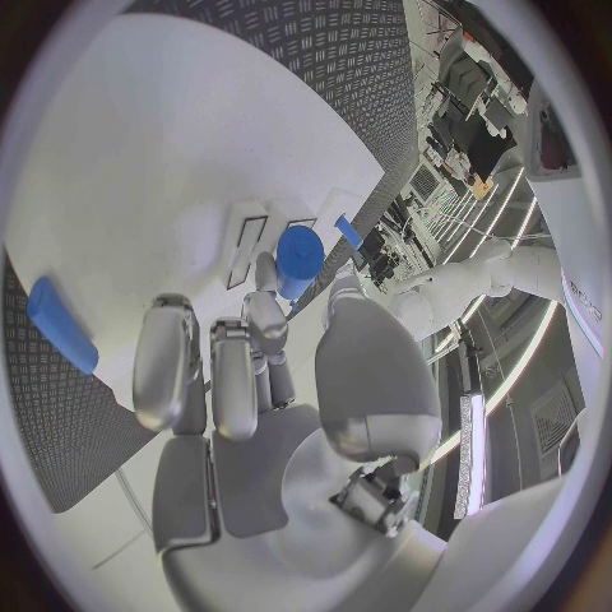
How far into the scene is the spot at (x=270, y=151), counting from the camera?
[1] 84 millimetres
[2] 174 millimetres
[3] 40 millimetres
[1]

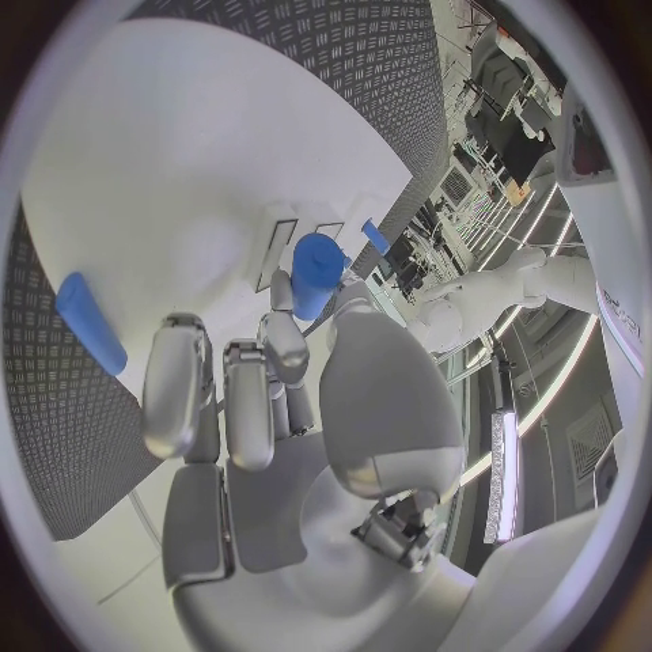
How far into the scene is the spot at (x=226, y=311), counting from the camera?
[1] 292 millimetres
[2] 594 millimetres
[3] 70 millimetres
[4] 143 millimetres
[4]

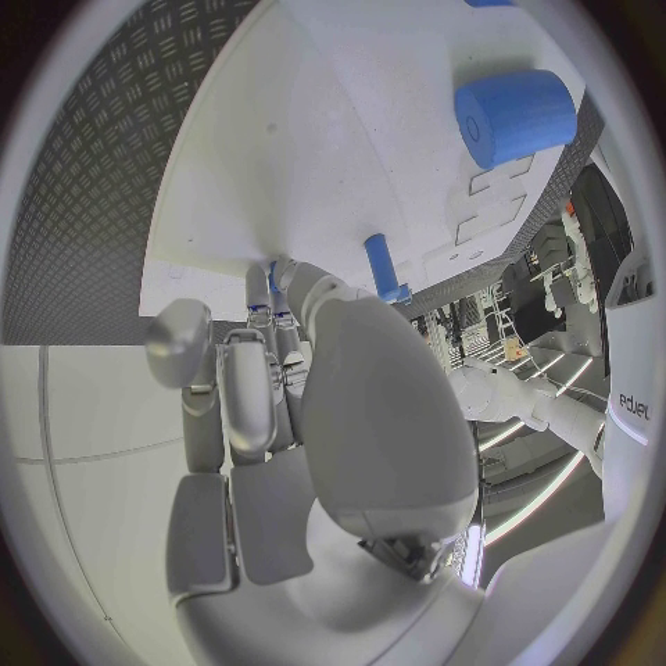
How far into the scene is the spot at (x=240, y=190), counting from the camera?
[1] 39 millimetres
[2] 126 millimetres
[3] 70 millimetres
[3]

